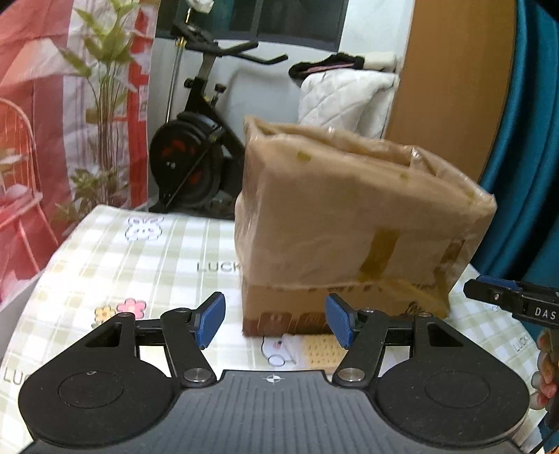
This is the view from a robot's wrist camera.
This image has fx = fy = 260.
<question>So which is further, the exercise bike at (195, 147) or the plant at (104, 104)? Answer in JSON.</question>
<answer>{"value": "exercise bike"}</answer>
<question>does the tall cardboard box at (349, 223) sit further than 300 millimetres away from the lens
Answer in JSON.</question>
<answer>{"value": false}</answer>
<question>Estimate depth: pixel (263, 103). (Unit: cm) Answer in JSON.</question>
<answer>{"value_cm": 123.3}</answer>
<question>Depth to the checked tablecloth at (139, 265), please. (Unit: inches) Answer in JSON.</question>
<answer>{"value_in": 14.4}</answer>
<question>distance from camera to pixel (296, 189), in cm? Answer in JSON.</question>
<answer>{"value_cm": 20.2}</answer>
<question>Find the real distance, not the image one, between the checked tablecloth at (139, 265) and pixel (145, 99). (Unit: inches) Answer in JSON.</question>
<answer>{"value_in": 31.1}</answer>
